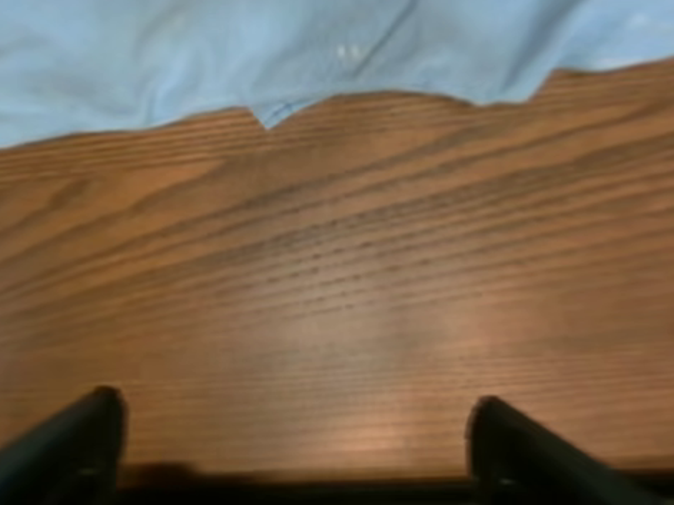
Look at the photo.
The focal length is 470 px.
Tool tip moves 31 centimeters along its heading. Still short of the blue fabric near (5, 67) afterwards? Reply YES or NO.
NO.
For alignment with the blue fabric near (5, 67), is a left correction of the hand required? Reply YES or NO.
YES.
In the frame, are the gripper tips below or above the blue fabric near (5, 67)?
Below.
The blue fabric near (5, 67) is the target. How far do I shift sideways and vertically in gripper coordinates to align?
Left: 12.7 centimeters and up: 5.5 centimeters.
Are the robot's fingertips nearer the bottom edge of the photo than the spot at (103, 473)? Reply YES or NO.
NO.
